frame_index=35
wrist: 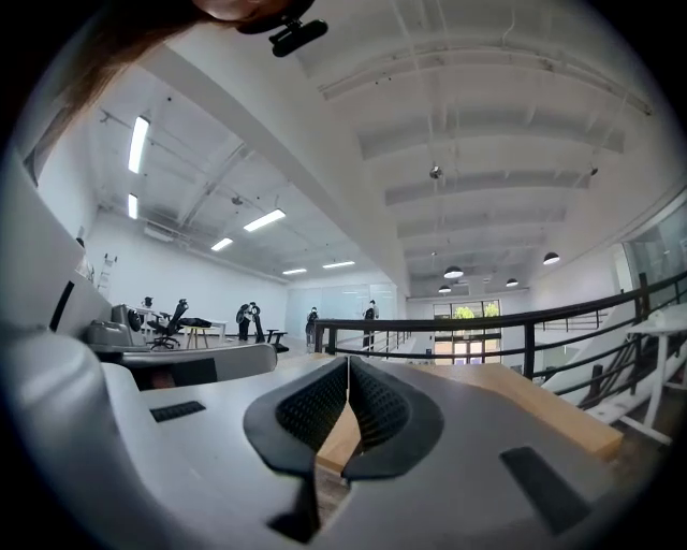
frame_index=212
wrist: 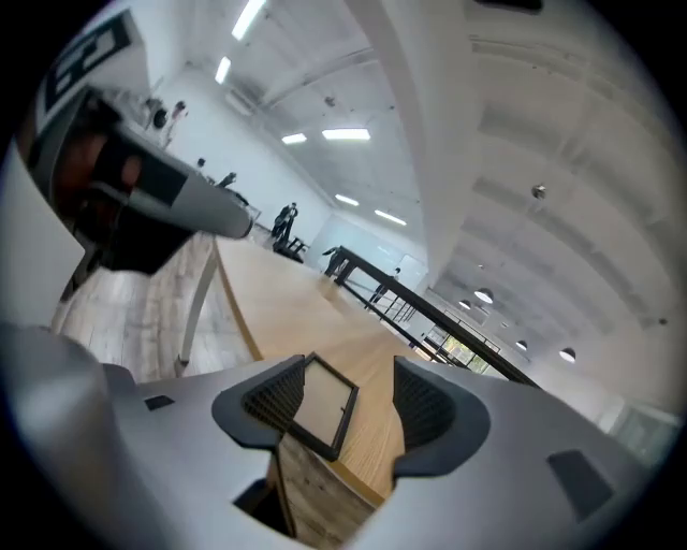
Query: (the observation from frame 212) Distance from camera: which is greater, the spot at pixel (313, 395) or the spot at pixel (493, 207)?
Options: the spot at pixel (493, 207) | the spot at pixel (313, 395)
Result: the spot at pixel (493, 207)
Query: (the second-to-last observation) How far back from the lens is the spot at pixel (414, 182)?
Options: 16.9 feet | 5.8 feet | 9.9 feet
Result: 9.9 feet
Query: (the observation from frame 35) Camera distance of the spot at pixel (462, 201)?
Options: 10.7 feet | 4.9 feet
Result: 10.7 feet
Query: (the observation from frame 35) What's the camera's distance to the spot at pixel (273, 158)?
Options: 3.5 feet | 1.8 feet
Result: 3.5 feet
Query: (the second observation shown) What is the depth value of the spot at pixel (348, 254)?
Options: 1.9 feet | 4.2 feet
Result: 4.2 feet
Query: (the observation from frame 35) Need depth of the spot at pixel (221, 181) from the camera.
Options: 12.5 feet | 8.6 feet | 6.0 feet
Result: 8.6 feet
